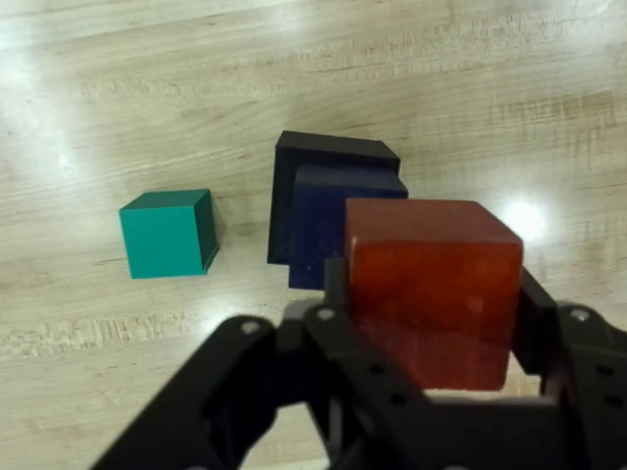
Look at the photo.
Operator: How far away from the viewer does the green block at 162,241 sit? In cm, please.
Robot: 29.0 cm
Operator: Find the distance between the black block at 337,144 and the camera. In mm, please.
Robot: 274 mm
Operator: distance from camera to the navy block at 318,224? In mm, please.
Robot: 210 mm
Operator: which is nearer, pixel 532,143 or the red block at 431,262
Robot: the red block at 431,262
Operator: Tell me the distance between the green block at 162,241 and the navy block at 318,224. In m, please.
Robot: 0.122 m
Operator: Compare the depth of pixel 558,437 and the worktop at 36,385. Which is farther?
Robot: the worktop at 36,385
